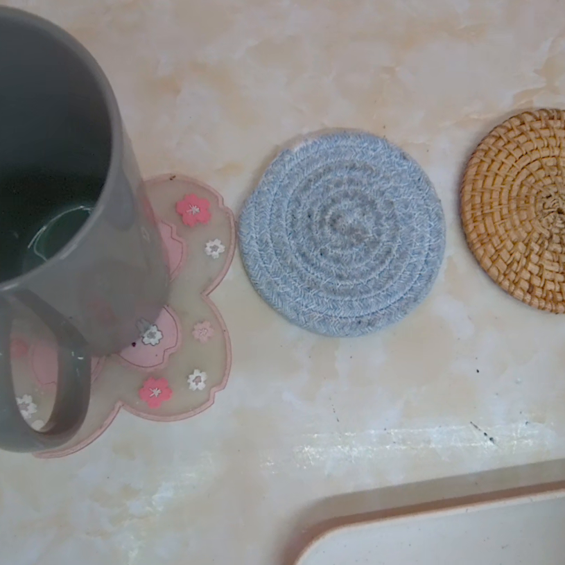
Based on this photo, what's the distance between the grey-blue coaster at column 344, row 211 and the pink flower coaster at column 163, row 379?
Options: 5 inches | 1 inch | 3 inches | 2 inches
5 inches
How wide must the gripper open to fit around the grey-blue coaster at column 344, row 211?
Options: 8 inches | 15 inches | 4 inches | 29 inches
4 inches
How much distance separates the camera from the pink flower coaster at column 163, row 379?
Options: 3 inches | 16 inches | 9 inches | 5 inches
9 inches
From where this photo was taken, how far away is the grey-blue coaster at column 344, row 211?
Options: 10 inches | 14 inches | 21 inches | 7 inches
10 inches
